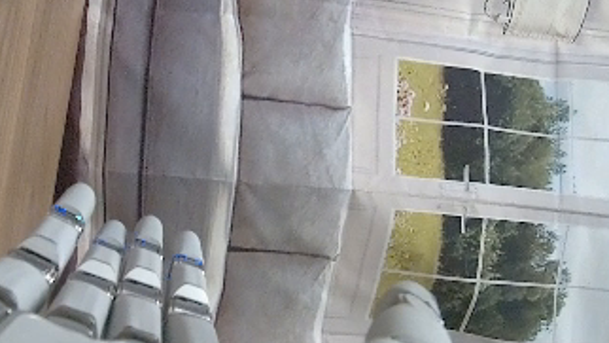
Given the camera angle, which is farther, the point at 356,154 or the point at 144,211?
the point at 356,154

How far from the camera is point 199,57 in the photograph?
54.4 cm

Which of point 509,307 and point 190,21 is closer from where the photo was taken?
point 190,21

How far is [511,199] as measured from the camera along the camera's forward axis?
0.638 metres

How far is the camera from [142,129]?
51.0 centimetres

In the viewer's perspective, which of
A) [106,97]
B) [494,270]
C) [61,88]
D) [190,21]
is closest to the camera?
[61,88]

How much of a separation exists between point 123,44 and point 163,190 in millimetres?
175

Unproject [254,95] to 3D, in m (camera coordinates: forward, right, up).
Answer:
(0.555, -0.068, 0.087)

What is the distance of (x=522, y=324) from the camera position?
0.631 meters

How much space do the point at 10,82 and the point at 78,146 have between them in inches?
7.34

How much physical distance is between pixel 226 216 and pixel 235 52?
0.639 ft

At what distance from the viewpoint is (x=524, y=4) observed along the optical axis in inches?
27.74

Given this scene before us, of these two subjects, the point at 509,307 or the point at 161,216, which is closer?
the point at 161,216

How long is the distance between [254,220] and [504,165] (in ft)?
1.127

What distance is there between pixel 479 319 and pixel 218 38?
49.2cm

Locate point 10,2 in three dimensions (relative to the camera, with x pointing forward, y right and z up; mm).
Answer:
(299, -221, 119)

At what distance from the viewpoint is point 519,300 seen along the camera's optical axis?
0.630 m

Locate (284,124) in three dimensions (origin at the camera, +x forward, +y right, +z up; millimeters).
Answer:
(558, -30, 53)

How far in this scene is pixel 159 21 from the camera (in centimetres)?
54.2

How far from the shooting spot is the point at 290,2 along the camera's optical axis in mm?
602

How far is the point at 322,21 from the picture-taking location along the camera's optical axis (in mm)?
611

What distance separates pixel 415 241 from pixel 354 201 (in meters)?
0.096

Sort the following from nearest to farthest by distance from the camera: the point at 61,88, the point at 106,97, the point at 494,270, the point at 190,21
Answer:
the point at 61,88
the point at 106,97
the point at 190,21
the point at 494,270
